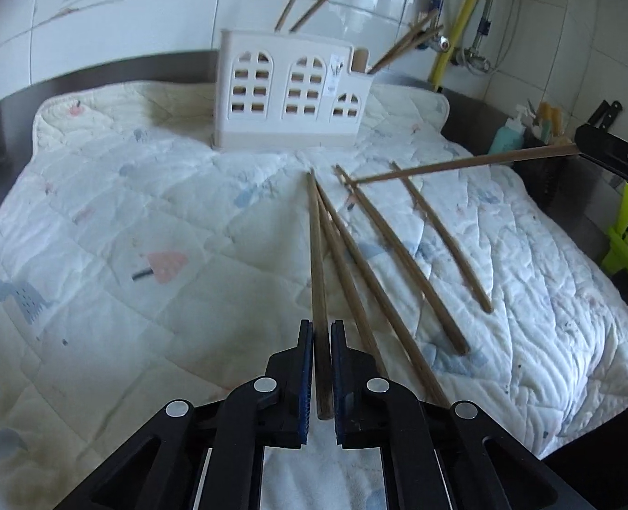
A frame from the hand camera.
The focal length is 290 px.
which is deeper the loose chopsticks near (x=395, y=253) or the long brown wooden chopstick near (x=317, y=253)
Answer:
Looks like the loose chopsticks.
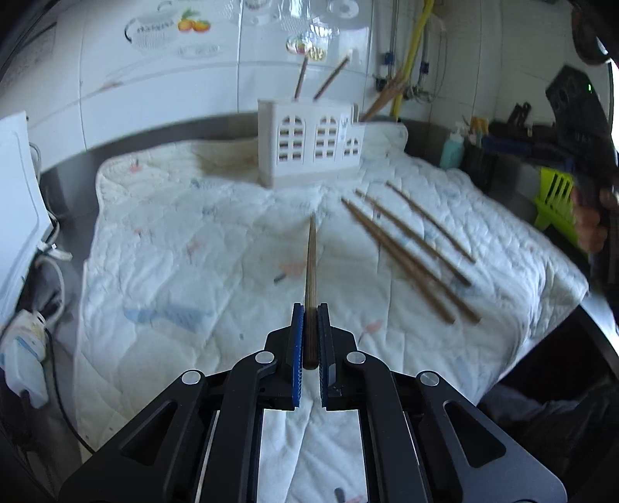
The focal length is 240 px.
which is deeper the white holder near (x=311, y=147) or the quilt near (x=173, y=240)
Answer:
Looks like the white holder.
